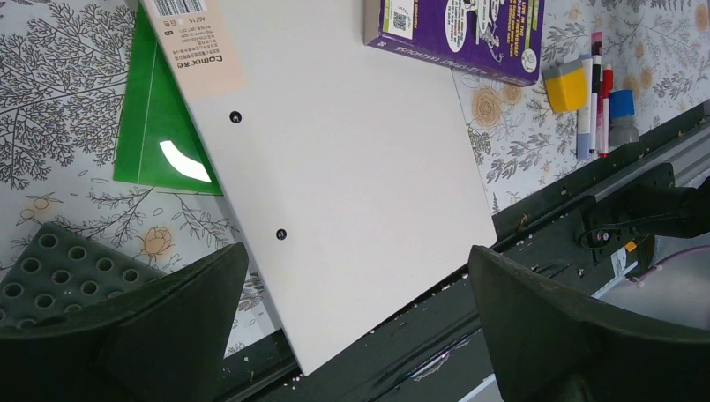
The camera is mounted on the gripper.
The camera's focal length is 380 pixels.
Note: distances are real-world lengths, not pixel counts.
What distance is there between the point at [325, 36] and the point at [332, 397]? Use a full sentence.
Answer: Taking depth into account, the point at [325, 36] and the point at [332, 397] are 0.294 metres apart.
Compute the depth of the point at [144, 189] in camera coordinates. Use a full sentence.
Answer: The point at [144, 189] appears at a camera distance of 0.255 metres.
Give the depth of the point at [671, 121] relative to the camera. Use a full sentence.
Answer: In camera coordinates, the point at [671, 121] has a depth of 0.567 metres.
So how far away from us is the point at [332, 397] in this picture? Use a full sentence.
Answer: In camera coordinates, the point at [332, 397] has a depth of 0.320 metres.
Distance from camera to the point at [469, 229] minus distance to the point at [246, 347]: what is it? Use a full sentence.
Answer: In this image, the point at [469, 229] is behind the point at [246, 347] by roughly 0.078 metres.
